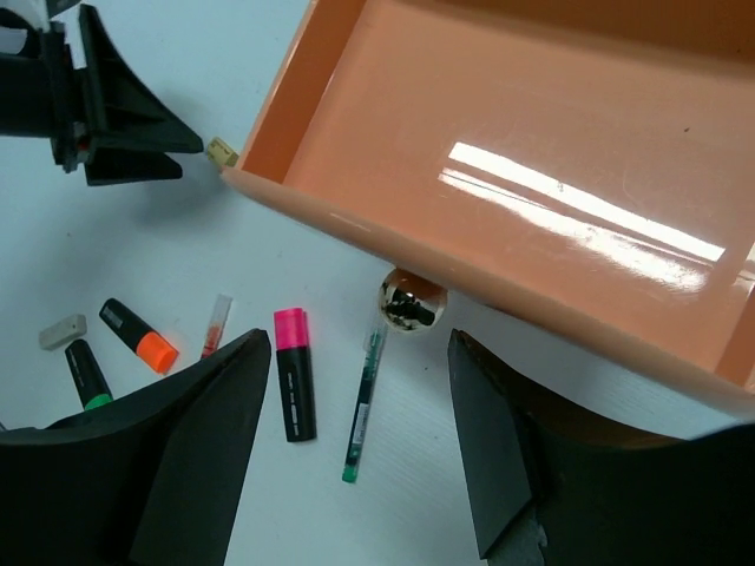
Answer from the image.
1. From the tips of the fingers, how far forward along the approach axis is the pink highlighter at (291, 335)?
4.9 inches.
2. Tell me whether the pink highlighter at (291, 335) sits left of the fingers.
Yes.
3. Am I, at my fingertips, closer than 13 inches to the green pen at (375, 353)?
Yes.
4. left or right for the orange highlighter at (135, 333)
Left.
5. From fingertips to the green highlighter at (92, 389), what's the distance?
15.8 inches.
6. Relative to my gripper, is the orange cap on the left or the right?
Left.
